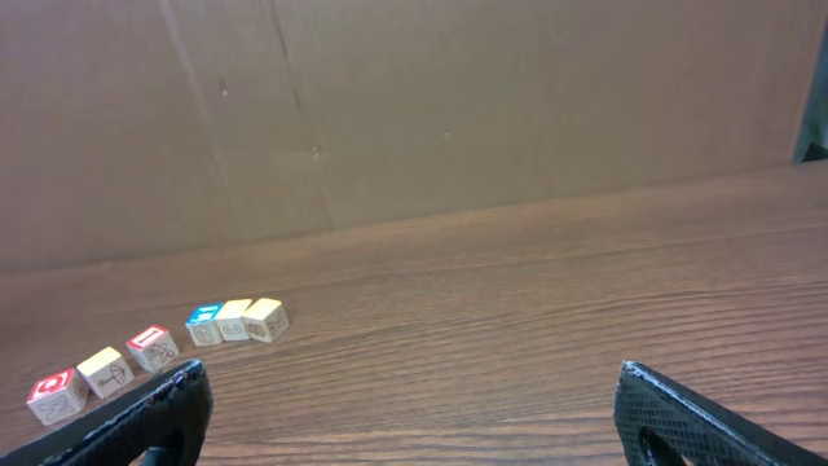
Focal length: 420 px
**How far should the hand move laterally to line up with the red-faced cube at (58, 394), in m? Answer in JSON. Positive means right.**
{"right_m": -0.311}

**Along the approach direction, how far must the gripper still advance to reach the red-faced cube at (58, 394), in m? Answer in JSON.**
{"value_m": 0.199}

